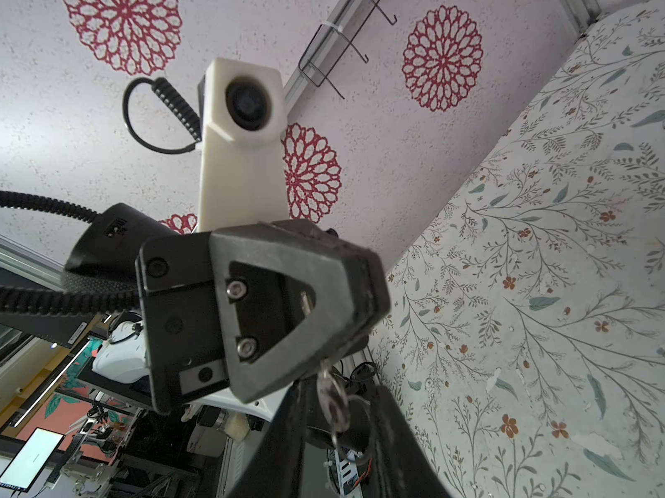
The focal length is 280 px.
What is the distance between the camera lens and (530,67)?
0.574 meters

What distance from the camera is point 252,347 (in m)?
0.109

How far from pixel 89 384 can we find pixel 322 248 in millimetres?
455

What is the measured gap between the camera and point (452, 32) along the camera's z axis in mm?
530

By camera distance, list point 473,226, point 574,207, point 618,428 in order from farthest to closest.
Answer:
point 473,226, point 574,207, point 618,428

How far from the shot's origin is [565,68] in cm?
49.1

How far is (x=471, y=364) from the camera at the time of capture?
0.362 metres

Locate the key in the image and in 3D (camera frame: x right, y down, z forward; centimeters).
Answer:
(328, 394), at (-0.1, 4.4, 9.2)

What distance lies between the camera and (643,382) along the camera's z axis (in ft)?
0.767

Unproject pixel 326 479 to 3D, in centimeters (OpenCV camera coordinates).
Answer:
(-0.9, 35.2, 46.2)

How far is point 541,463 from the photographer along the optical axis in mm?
261

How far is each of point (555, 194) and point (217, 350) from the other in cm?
46.4

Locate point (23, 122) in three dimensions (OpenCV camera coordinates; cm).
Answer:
(-52.6, -20.3, 48.2)

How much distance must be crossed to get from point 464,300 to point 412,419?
0.177m

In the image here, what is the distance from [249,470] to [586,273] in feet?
1.279

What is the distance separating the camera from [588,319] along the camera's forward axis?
285 mm

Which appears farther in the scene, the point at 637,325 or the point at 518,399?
the point at 518,399

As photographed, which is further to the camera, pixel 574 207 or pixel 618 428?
pixel 574 207
